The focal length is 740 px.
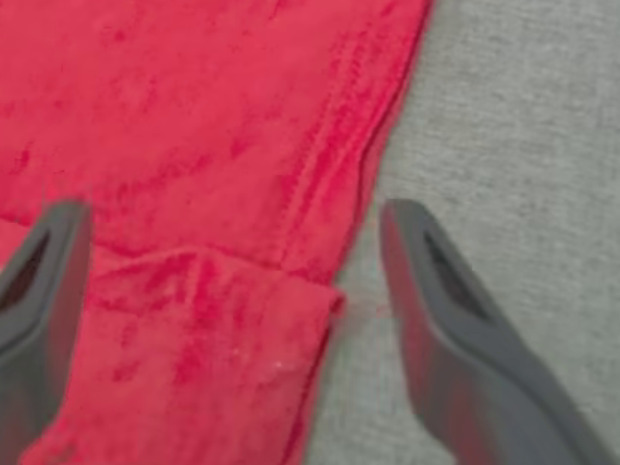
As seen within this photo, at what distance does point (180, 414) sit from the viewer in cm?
16.2

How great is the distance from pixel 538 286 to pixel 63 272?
0.388ft

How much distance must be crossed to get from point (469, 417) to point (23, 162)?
142 mm

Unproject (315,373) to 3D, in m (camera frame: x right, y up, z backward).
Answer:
(0.001, -0.031, -0.166)

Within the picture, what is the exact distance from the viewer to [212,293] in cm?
16.8

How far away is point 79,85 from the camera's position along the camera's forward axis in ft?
0.628

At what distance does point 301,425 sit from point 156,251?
5.2 cm

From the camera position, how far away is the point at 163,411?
0.532 feet

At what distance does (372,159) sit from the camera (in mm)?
182

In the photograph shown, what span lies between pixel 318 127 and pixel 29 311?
115 millimetres

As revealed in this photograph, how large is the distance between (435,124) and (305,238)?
45 mm

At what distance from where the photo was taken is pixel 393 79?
0.188 meters

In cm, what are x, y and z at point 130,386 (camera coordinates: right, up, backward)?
(-4.0, -3.4, -16.3)

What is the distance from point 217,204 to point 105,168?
0.031 meters

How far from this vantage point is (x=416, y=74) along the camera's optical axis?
0.194 meters

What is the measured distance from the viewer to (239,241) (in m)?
0.175

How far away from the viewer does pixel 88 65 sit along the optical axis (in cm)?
19.4

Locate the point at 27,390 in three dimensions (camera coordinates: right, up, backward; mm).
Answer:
(-31, -17, -79)
